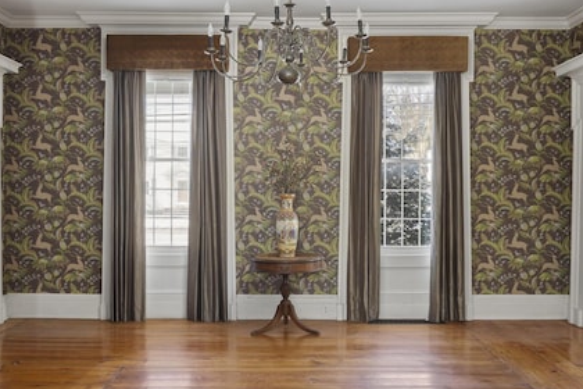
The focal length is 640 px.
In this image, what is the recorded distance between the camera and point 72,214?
6419mm

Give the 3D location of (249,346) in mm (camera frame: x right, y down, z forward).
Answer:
(-342, 1230, 5291)

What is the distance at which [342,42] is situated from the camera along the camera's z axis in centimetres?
630

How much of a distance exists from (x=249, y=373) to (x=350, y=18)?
11.4ft

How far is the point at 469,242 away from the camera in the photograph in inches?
248

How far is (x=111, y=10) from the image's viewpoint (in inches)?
241

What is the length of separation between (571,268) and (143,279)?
13.6 ft

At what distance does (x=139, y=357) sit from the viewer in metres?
4.95

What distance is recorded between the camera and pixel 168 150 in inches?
256

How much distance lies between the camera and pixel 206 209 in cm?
626

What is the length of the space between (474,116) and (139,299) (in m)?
3.73

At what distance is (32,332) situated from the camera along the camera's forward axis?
5.79 m

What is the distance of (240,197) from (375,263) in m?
1.46

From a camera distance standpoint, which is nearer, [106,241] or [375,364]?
[375,364]

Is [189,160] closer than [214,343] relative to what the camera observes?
No

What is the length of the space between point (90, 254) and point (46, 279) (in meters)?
0.50

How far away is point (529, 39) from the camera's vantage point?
6.31 metres

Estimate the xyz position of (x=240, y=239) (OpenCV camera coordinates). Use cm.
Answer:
(-50, 44, 639)

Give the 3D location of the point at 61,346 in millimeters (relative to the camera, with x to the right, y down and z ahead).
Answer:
(-1855, 1225, 5297)

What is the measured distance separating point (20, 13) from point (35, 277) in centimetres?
257

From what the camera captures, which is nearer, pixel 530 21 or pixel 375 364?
pixel 375 364
